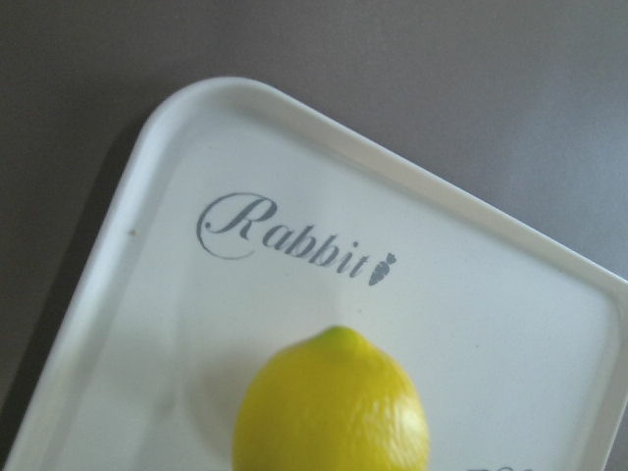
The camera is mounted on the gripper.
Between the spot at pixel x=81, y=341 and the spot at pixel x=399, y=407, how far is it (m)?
0.106

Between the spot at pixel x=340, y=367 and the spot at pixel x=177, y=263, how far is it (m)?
0.070

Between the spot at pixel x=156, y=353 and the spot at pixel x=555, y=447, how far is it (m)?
0.238

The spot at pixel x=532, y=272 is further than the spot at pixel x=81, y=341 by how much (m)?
0.087

